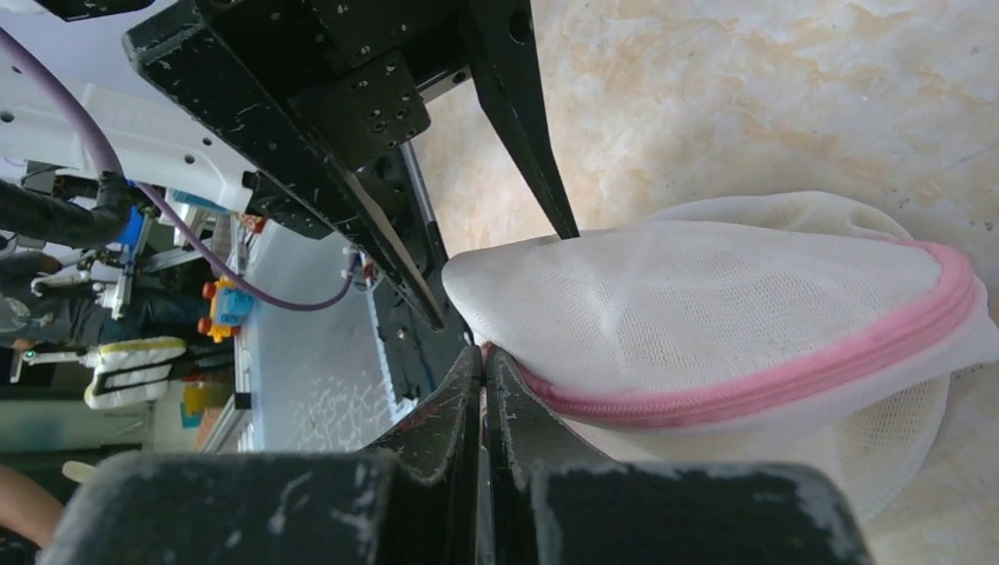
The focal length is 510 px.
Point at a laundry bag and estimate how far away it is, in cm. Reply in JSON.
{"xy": [747, 328], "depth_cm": 12.3}
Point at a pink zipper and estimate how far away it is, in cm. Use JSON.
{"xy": [924, 320], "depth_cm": 11.8}
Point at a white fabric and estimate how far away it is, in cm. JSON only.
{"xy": [144, 352], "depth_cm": 244.1}
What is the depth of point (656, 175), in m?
0.300
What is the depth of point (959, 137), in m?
0.196
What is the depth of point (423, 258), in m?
0.468
